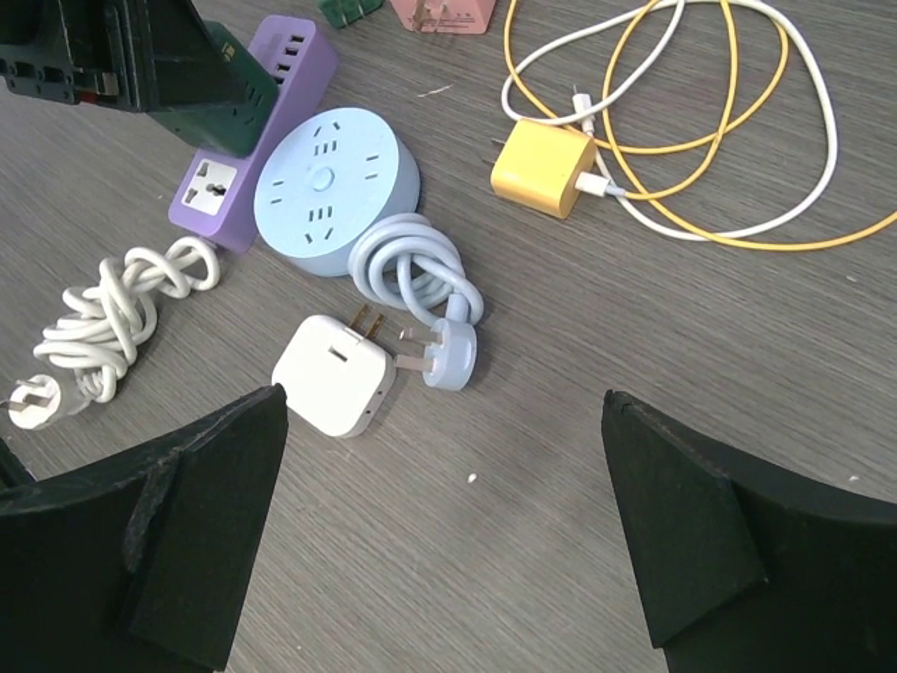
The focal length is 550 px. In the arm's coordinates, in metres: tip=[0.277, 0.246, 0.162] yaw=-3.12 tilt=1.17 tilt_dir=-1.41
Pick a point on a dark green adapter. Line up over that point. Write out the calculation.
Dark green adapter: at (229, 129)
Where the gripper would land: (535, 444)
Gap right in the picture: about -0.165 m
Gap up in the picture: about 0.184 m
Picture right, in the arm's axes = (cos(yaw), sin(yaw)) = (cos(-3.12), sin(-3.12)) = (-1.000, -0.022)
Picture up, in the arm's axes = (-sin(yaw), cos(yaw)) = (0.022, -1.000)
Move = gap right * picture right + gap up * picture up = -0.165 * (-1.000, -0.022) + 0.184 * (0.022, -1.000) = (0.169, -0.180) m
Target = tip + move = (0.277, 0.246) + (0.169, -0.180) = (0.446, 0.066) m
Length of the move = sqrt(0.169^2 + (-0.180)^2) = 0.247 m
Lined up before the move (within 0.02 m)? 0.247 >= 0.02, so no
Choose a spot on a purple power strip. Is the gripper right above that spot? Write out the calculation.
Purple power strip: at (290, 48)
Where the gripper would land: (535, 444)
Gap right in the picture: about -0.144 m
Gap up in the picture: about 0.255 m
Picture right, in the arm's axes = (cos(yaw), sin(yaw)) = (cos(-3.12), sin(-3.12)) = (-1.000, -0.022)
Picture up, in the arm's axes = (-sin(yaw), cos(yaw)) = (0.022, -1.000)
Move = gap right * picture right + gap up * picture up = -0.144 * (-1.000, -0.022) + 0.255 * (0.022, -1.000) = (0.150, -0.252) m
Target = tip + move = (0.277, 0.246) + (0.150, -0.252) = (0.427, -0.006) m
Length of the move = sqrt(0.150^2 + (-0.252)^2) = 0.293 m
Lined up (within 0.02 m)? 0.293 >= 0.02, so no
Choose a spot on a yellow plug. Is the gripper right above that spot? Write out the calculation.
Yellow plug: at (543, 160)
Where the gripper would land: (535, 444)
Gap right in the picture: about 0.016 m
Gap up in the picture: about 0.142 m
Picture right, in the arm's axes = (cos(yaw), sin(yaw)) = (cos(-3.12), sin(-3.12)) = (-1.000, -0.022)
Picture up, in the arm's axes = (-sin(yaw), cos(yaw)) = (0.022, -1.000)
Move = gap right * picture right + gap up * picture up = 0.016 * (-1.000, -0.022) + 0.142 * (0.022, -1.000) = (-0.013, -0.142) m
Target = tip + move = (0.277, 0.246) + (-0.013, -0.142) = (0.264, 0.104) m
Length of the move = sqrt((-0.013)^2 + (-0.142)^2) = 0.143 m
Lined up (within 0.02 m)? 0.143 >= 0.02, so no
